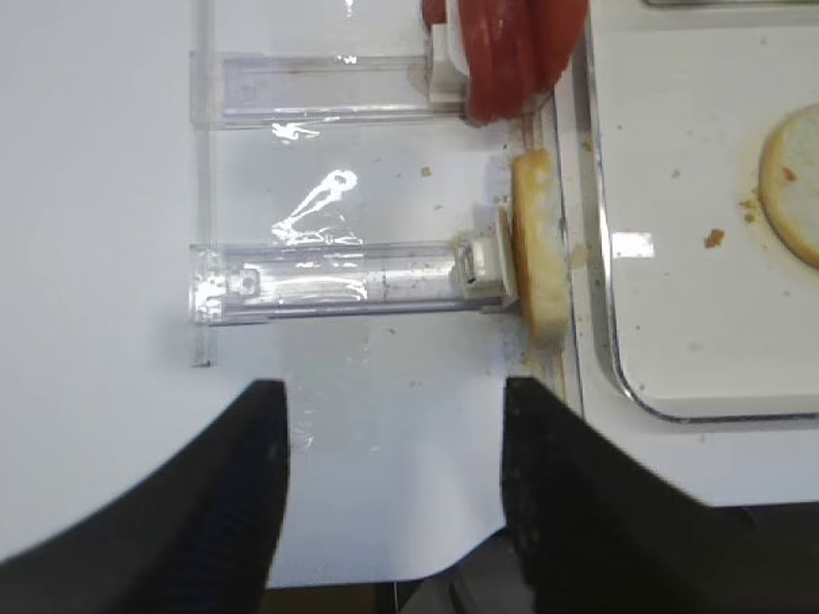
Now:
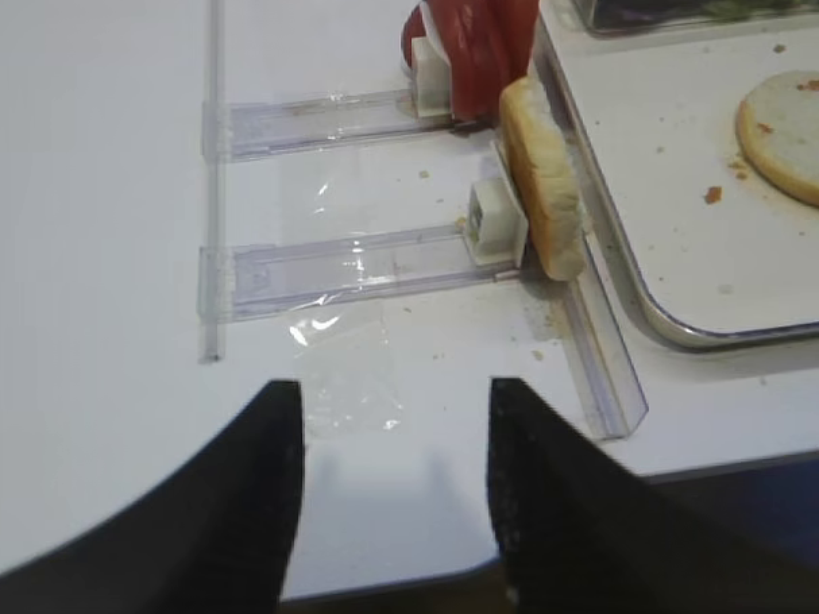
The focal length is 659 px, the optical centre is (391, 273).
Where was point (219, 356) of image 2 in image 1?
[210, 363]
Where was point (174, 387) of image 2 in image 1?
[168, 390]
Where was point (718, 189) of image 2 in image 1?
[721, 233]
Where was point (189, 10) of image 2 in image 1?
out of view
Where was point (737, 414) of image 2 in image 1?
[670, 471]
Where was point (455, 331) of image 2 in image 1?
[434, 360]
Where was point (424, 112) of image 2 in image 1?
[436, 97]
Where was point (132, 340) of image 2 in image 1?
[127, 336]
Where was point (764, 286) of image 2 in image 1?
[733, 348]
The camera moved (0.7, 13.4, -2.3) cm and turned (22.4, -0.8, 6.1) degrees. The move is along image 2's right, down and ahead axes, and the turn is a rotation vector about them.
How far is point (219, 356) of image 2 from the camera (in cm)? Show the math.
In image 1: (210, 363)
Lens distortion: small
Without the rotation = (210, 363) rotated by (-22.4, 0.8, -6.1) degrees = (221, 677)
Parallax in y = 677 − 356 = 321 px
Pixels from centre = 677 − 273 = 404 px
Depth = (focal length × move down − pixels from centre × move ahead) / parallax = (659 × 13.4 − 404 × (-2.3)) / 321 = (8830.6 − (-929.2)) / 321 = 9759.8 / 321 = 30.4 cm
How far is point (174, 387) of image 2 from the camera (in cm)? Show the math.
In image 1: (168, 390)
Lens distortion: small
Without the rotation = (168, 390) rotated by (-22.4, 0.8, -6.1) degrees = (172, 719)
Parallax in y = 719 − 387 = 332 px
Pixels from centre = 719 − 273 = 446 px
Depth = (focal length × move down − pixels from centre × move ahead) / parallax = (659 × 13.4 − 446 × (-2.3)) / 332 = (8830.6 − (-1025.8)) / 332 = 9856.4 / 332 = 29.7 cm
